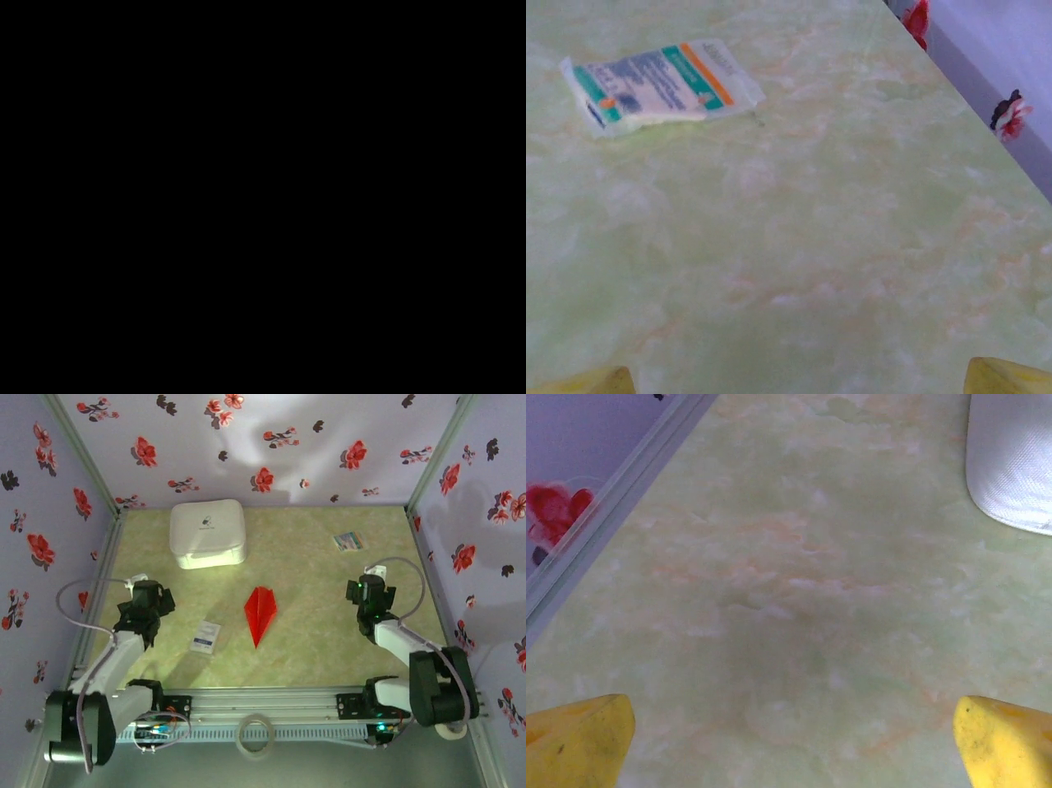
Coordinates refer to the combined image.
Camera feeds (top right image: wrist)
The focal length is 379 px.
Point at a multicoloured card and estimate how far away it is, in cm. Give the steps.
Location: (658, 82)
Endpoints: (576, 98), (748, 75)
Size in pixels = sqrt((748 - 576)^2 + (98 - 75)^2) = 174 px
Actual size: about 12.6 cm
Distance = focal length * actual size / size in pixels = 379 * 12.6 / 174 = 27.4 cm
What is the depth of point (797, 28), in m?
0.354
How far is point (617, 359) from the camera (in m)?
0.173
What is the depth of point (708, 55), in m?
0.306
